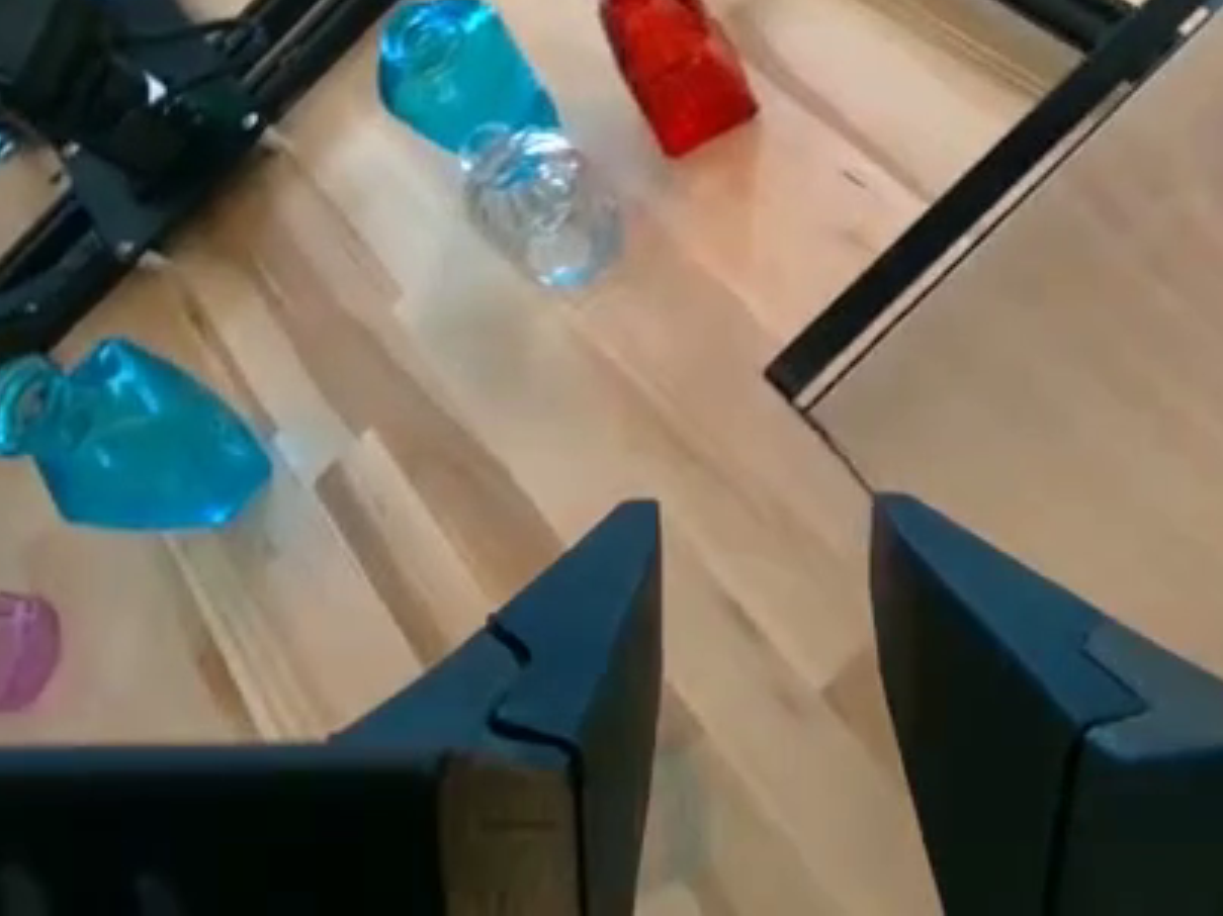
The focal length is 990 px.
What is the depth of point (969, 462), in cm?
25.2
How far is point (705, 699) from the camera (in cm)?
40.4
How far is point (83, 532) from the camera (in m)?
0.559
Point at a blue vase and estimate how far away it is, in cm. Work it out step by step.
Location: (153, 462)
Edges: (25, 357), (218, 523)
Span in the image = √((218 − 25)² + (523 − 357)²) = 255 px
Actual span ≈ 12.2 cm
Distance = focal length × actual span ÷ span in the image = 990 × 12.2 ÷ 255 = 47.4 cm
